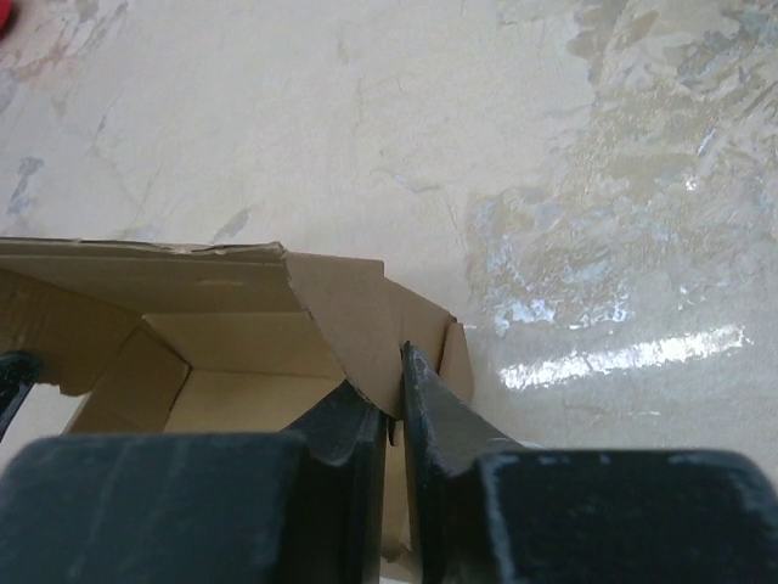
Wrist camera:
To line the gripper up with the box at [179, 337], it needs to move one hundred eighteen millimetres left.
